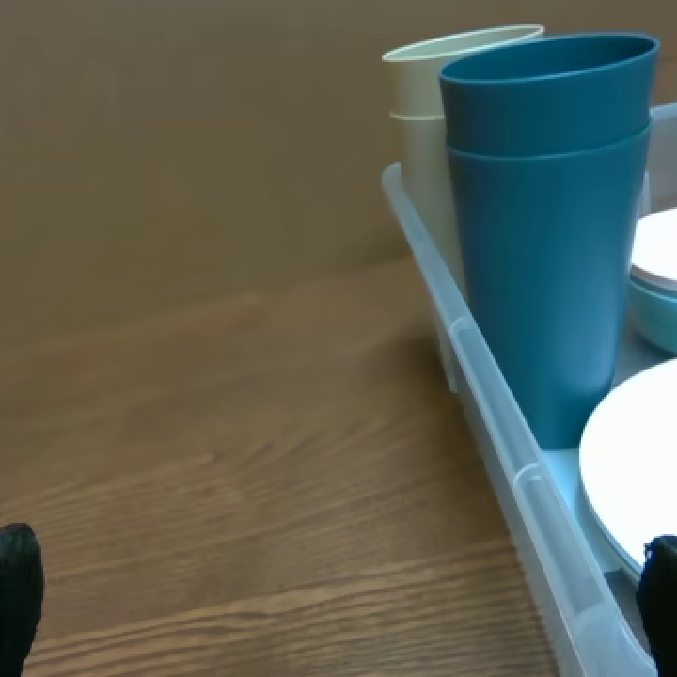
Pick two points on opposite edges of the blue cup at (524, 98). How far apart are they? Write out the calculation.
Real size ≈ 8.3 cm
Endpoints: (443, 109), (652, 83)
Apparent size = sqrt((652 - 443)^2 + (109 - 83)^2) = 211 px
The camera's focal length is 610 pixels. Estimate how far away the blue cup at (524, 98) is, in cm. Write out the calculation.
Depth = focal length * real size / apparent size = 610 * 8.3 / 211 = 24.0 cm
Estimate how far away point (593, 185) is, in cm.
25.3
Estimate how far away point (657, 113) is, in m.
0.408
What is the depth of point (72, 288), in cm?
61.1
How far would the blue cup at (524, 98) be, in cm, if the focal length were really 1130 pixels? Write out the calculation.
Depth = focal length * real size / apparent size = 1130 * 8.3 / 211 = 44.5 cm
